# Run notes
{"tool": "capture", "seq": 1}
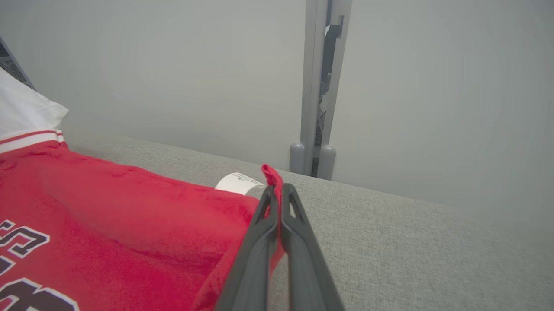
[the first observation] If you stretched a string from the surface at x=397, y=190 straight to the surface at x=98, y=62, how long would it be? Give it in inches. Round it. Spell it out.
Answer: Thirty-six inches.
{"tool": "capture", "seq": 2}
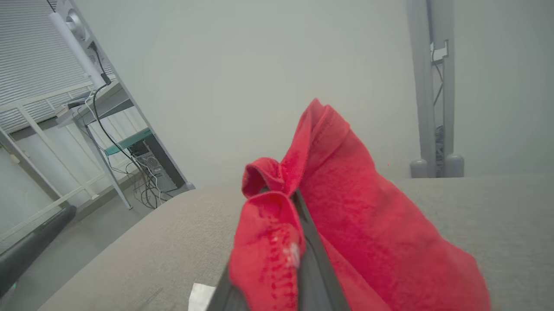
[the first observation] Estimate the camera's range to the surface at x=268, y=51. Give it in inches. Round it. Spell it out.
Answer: Seventeen inches.
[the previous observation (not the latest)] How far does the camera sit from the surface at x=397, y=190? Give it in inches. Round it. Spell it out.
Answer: Twenty inches.
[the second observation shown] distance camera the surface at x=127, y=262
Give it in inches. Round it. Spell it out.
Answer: Sixteen inches.
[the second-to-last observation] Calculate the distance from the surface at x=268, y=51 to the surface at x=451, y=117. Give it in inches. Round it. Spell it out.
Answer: Fifteen inches.
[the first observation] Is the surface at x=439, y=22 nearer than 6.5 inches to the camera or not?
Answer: No.
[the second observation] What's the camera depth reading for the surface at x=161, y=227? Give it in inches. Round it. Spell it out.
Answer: Nineteen inches.
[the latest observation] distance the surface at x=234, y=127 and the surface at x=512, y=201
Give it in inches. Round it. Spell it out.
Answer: Twenty-eight inches.
